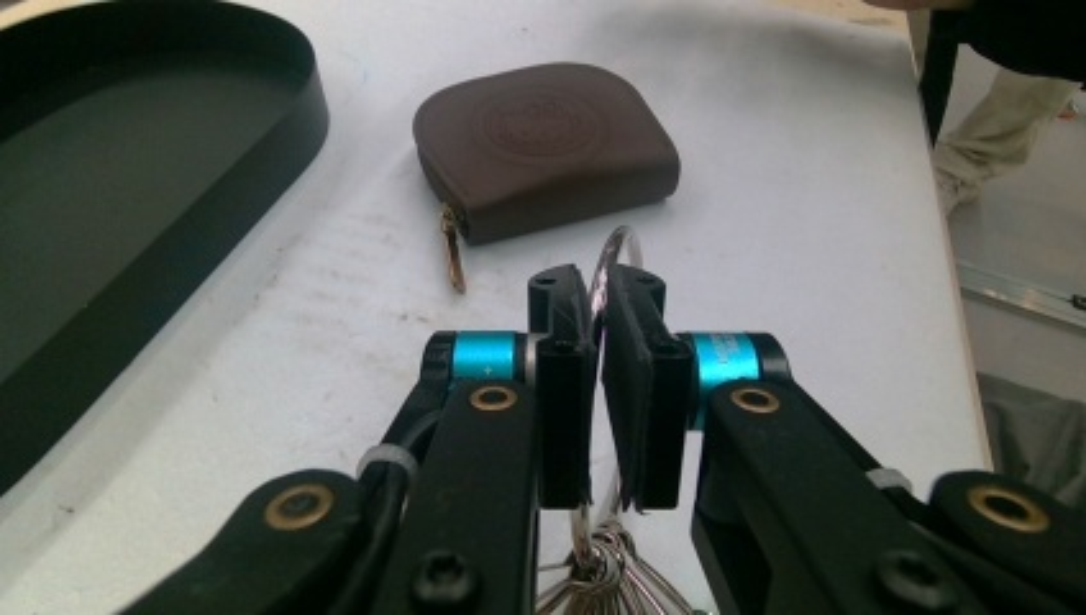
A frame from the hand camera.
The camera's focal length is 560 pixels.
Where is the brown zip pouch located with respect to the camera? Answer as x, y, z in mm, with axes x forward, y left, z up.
(233, 0, 68)
